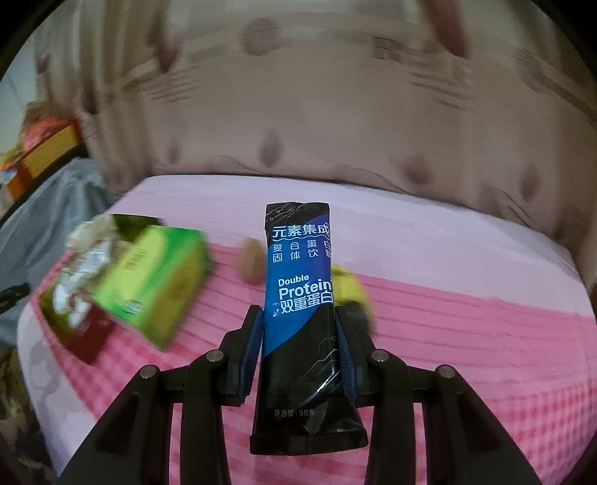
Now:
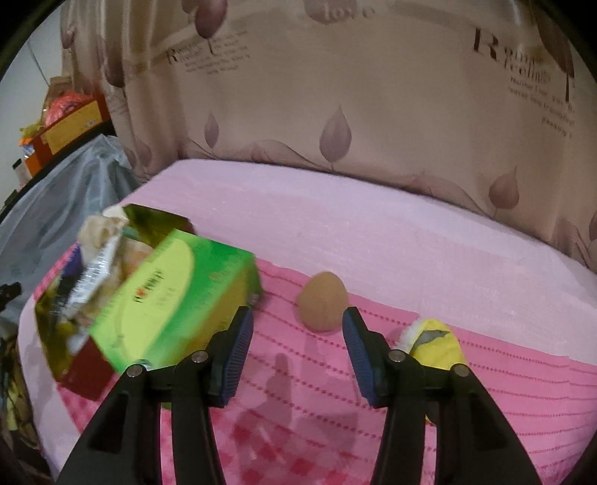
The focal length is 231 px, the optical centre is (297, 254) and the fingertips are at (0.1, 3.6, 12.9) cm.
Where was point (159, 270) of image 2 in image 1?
[141, 249]
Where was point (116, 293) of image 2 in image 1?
[111, 269]
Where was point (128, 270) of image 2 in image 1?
[118, 257]
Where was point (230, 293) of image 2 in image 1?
[189, 260]
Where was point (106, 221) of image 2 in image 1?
[97, 224]
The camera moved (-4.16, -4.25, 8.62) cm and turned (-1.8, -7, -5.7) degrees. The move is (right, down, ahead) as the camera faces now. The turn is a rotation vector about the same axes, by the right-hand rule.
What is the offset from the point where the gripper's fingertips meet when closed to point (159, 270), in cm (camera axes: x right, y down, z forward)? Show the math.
In image 1: (141, 249)
Lens distortion: too large to triangulate
Depth by eye ≈ 16.0 cm
Right of the camera ≈ -11.0 cm
Down from the camera ≈ 1.3 cm
Offset = (right, down, depth) - fingertips = (-11.0, 1.3, 16.0) - (0.1, 3.6, 12.9) = (-11.1, -2.3, 3.1) cm
If I closed now, would that point be between the fingertips? no
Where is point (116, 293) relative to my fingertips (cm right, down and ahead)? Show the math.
In image 1: (111, 269)
Lens distortion: too large to triangulate
Depth by eye ≈ 14.7 cm
Right of the camera ≈ -15.0 cm
Down from the camera ≈ 3.3 cm
Offset = (right, down, depth) - fingertips = (-15.0, 3.3, 14.7) - (0.1, 3.6, 12.9) = (-15.1, -0.3, 1.8) cm
If I closed now, would that point be between the fingertips? no
